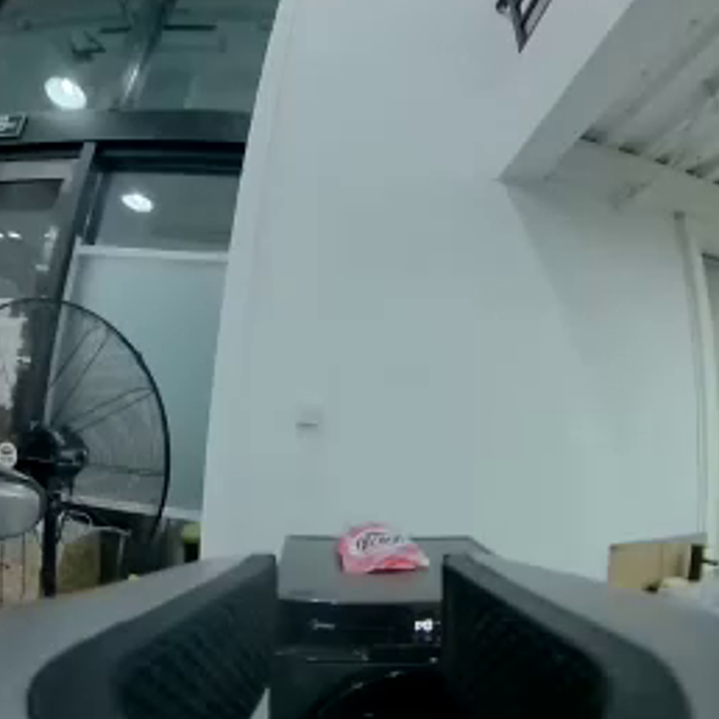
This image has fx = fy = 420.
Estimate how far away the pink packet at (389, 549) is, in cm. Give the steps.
Physical size ≈ 22.3 cm
Endpoints: (338, 549), (422, 549)
Apparent size = 422 - 338 = 84 px
Depth = focal length × physical size / apparent size = 420 × 22.3 / 84 = 111.5 cm
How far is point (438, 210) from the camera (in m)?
1.792
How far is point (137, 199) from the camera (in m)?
2.080
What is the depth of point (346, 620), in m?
0.749
